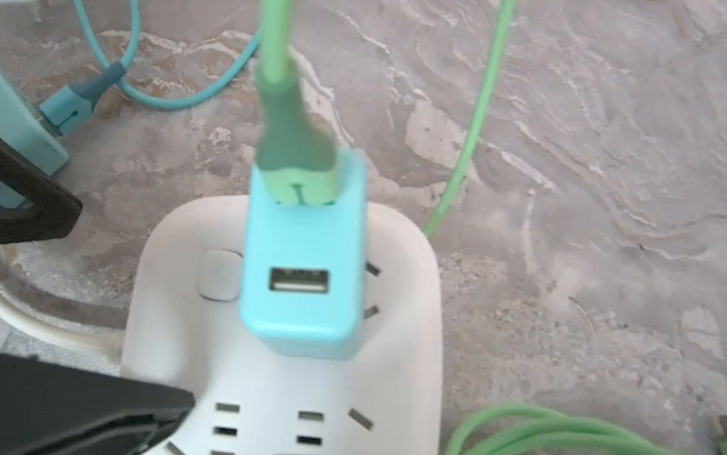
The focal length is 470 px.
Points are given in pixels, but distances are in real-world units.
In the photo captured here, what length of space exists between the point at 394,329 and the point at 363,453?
0.034 meters

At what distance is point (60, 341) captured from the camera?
14.8 centimetres

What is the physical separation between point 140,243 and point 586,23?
19.8 cm

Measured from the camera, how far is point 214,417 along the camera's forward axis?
128 mm

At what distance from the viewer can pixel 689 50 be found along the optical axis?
0.210m

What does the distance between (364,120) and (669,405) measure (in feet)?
0.471

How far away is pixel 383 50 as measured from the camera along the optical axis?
0.676 ft

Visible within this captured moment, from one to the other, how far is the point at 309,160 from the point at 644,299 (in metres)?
0.149

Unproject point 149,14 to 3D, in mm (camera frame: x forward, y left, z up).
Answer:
(209, 98, 89)

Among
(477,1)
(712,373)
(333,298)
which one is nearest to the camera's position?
(333,298)

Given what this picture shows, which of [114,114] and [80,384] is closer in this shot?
[80,384]

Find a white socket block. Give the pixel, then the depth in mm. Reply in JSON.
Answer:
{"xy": [283, 372], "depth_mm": 133}

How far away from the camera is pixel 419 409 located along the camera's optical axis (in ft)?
0.428

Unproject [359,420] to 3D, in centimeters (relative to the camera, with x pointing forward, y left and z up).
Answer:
(12.9, 0.2, -5.2)

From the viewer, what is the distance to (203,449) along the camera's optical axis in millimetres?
125

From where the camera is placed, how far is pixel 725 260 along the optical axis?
0.184m

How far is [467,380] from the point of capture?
166mm

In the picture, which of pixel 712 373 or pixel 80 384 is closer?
pixel 80 384
